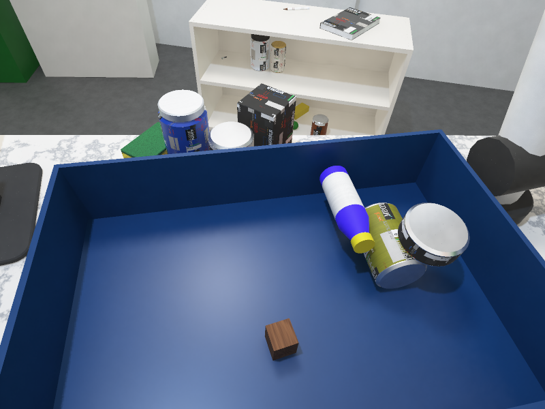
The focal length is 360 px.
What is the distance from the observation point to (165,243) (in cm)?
56.8

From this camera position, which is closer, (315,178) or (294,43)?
(315,178)

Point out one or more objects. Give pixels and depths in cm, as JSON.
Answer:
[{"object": "jar", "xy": [184, 122], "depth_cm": 55.2}, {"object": "box", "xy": [268, 114], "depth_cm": 58.7}, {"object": "can", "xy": [433, 234], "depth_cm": 46.3}]

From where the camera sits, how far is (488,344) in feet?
1.582

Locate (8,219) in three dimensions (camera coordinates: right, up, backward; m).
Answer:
(-0.424, -0.024, -0.578)

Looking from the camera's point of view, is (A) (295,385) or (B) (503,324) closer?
(A) (295,385)

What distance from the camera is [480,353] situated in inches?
18.67

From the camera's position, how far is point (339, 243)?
1.908 ft

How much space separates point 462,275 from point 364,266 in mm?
150

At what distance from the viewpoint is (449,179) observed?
57.9cm

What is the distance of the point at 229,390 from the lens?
0.433m

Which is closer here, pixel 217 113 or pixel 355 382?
pixel 355 382

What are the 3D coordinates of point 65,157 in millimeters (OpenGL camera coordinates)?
(-398, 91, -692)

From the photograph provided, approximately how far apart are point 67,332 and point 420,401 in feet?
1.489

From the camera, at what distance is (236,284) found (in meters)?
0.526

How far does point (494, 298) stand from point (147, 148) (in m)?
0.616

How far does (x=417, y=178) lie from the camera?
2.196ft

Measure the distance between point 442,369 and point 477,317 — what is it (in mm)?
100
